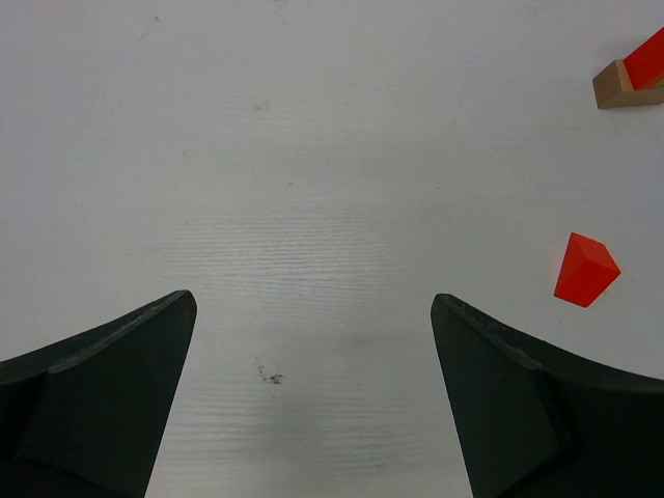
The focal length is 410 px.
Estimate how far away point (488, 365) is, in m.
0.099
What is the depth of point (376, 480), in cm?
25.6
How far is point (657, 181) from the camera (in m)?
0.291
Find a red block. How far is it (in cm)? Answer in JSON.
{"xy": [588, 270], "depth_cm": 26.0}
